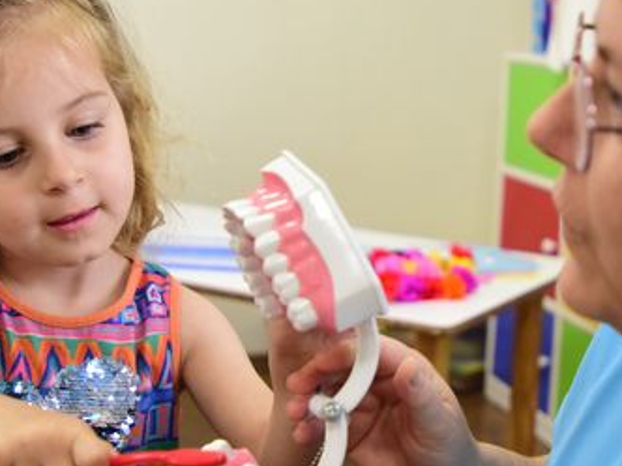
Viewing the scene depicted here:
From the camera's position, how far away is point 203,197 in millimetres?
3638

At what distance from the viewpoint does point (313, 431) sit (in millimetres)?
1038

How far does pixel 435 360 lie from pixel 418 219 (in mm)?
1599

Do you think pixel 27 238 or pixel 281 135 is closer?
pixel 27 238

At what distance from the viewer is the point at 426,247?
9.04 feet

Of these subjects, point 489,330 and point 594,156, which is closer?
point 594,156

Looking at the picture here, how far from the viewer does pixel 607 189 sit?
76 centimetres

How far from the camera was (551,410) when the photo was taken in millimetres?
3292

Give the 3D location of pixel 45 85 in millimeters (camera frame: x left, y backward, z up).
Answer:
(231, -1098, 130)

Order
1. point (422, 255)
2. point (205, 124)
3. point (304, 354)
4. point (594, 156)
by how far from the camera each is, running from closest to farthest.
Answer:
point (594, 156)
point (304, 354)
point (422, 255)
point (205, 124)

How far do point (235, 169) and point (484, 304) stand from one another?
1.44 metres

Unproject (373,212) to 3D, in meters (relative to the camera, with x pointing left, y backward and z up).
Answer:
(-0.20, -3.78, 0.06)

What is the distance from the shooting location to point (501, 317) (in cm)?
350

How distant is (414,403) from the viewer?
3.47ft

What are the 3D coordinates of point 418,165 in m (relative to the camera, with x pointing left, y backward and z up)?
(-0.34, -3.79, 0.21)

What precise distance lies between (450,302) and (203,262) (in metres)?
0.53

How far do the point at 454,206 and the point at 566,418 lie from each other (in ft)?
9.06

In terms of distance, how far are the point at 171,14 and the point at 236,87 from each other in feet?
0.92

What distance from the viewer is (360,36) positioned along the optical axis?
367 cm

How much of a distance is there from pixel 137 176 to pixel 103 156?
0.43 ft

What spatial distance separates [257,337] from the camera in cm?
383

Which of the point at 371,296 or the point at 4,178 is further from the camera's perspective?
the point at 4,178

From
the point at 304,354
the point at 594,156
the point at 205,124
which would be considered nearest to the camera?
the point at 594,156
